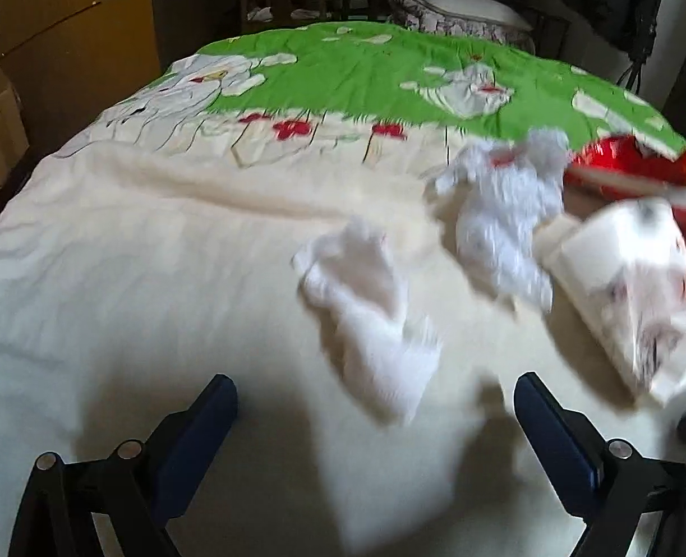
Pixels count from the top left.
Question: Give the depth of the spot at (281, 110) relative to the camera.
Answer: 24.7 cm

Question: Quick one: the spot at (340, 76) nearer the lens than the spot at (571, 386)? (Y/N)
Answer: N

Question: The spot at (371, 432) is how far from the spot at (571, 386)?
Answer: 8.3 cm

Question: For this image, determine the depth of the spot at (325, 525).
Answer: 8.7 cm

Question: Report the depth value at the spot at (530, 171).
Answer: 14.2 cm

Question: I'd like to know the distance between the spot at (340, 76) and the spot at (578, 86).
Answer: 40.9 cm

Question: How far away from the viewer does the spot at (578, 86) sit?
Answer: 39.9 cm

